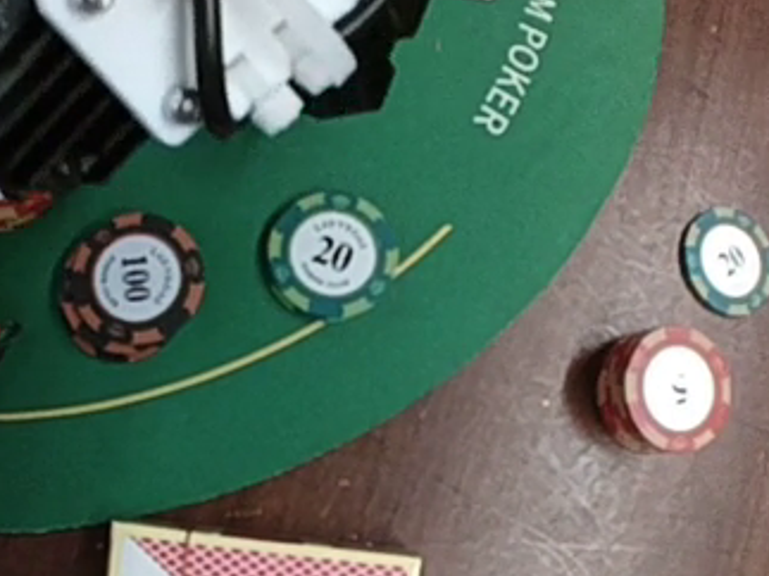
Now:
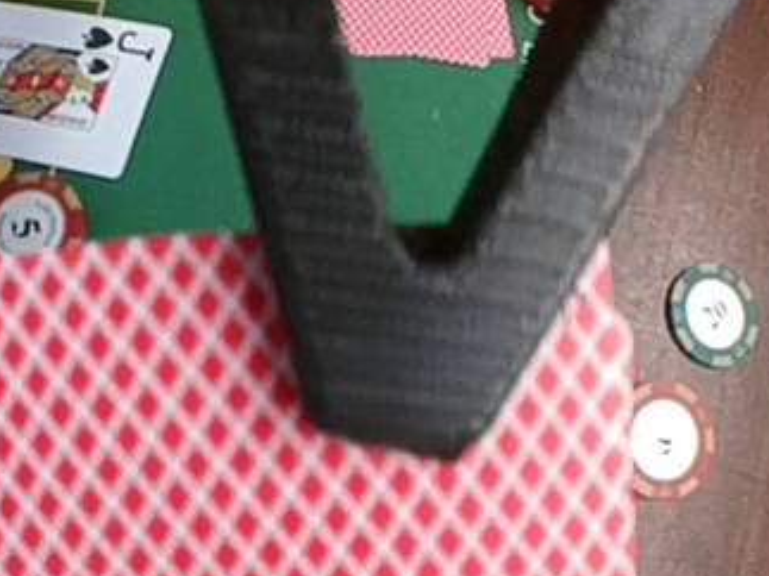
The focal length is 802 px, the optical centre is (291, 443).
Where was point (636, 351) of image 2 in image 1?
[649, 296]
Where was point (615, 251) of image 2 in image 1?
[627, 192]
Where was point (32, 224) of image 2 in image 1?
hidden
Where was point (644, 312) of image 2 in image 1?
[657, 257]
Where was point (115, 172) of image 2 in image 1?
hidden
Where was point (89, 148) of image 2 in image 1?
hidden
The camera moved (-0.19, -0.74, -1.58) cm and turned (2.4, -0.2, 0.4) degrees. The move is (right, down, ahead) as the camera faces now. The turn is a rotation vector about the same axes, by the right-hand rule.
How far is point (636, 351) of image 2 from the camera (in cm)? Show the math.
Match in image 1: (649, 296)
Lens distortion: too large to triangulate
Depth ≈ 27.1 cm
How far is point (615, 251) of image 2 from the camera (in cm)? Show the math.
Match in image 1: (627, 192)
Lens distortion: too large to triangulate
Depth ≈ 27.2 cm
